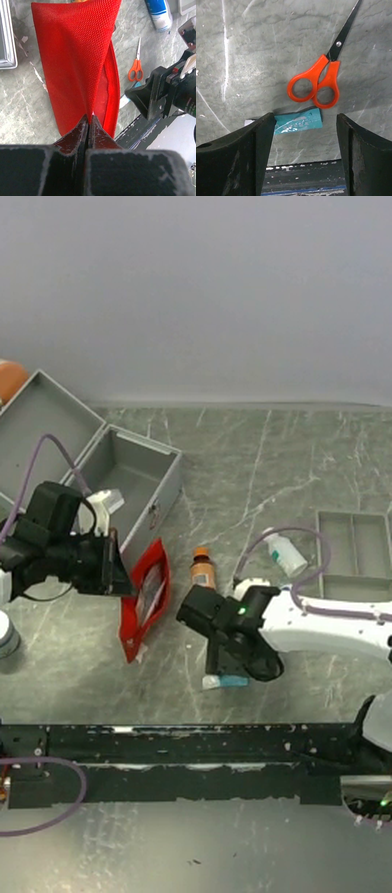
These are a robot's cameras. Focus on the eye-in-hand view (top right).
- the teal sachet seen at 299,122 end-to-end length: 4.5cm
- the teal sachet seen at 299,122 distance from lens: 15.5cm
